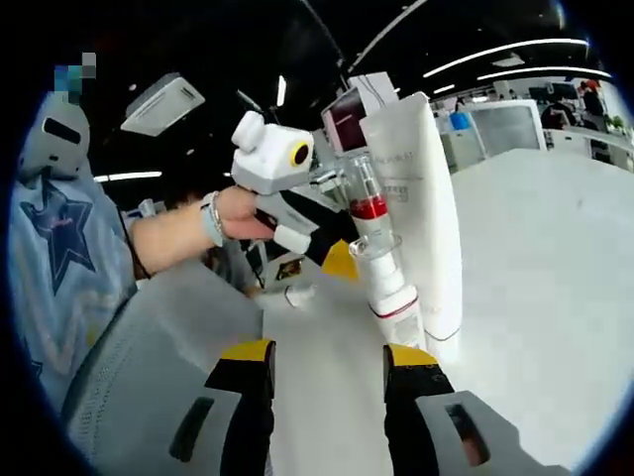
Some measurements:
Find the depth of the spot at pixel x=179, y=104. Use cm.

168.1 cm

Depth reading at the spot at pixel x=316, y=348? Use cm.

21.5 cm

Where along the depth axis is the spot at pixel x=155, y=294, counting from the camera? Use cm.

20.0 cm

Is the spot at pixel x=446, y=89 nearer than 700 cm to the camera or not? Write 1 for yes and 0 for no.

1

Would the spot at pixel x=256, y=314 be more than 20 cm from the camera in this shot? Write 1 for yes and 0 for no.

1

Depth to the spot at pixel x=359, y=240, please. Use cm.

12.9 cm

